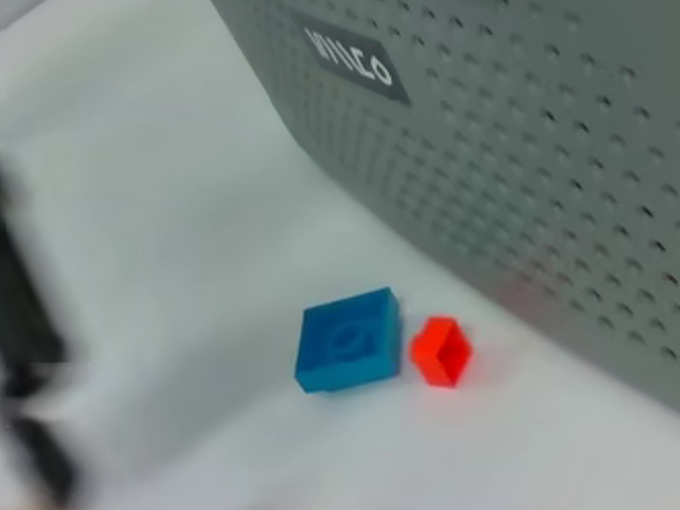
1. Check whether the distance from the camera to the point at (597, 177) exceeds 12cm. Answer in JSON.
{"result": true}
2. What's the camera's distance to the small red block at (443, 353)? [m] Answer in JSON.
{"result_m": 0.376}
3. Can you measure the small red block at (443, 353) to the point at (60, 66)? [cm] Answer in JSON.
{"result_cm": 36.8}
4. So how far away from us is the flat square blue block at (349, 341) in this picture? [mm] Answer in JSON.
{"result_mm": 399}
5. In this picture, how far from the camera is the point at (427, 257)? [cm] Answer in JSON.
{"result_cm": 42.5}
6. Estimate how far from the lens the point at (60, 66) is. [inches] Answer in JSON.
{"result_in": 26.2}
